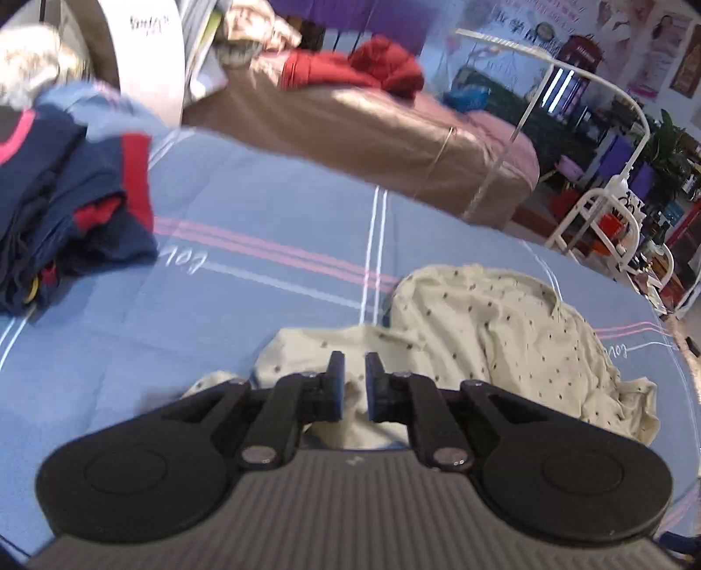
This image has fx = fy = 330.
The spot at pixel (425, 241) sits 0.420 m from the camera.
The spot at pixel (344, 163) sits 1.057 m from the camera.
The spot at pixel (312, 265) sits 0.327 m from the camera.
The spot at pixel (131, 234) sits 0.247 m from the camera.
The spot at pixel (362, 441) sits 0.218 m from the camera.
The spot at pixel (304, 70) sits 0.879 m from the camera.
